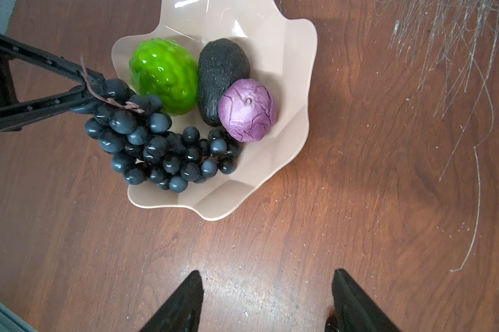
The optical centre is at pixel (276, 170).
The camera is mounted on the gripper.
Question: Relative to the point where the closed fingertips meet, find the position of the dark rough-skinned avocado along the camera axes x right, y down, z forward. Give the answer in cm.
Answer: (-4.6, -15.5, 11.1)

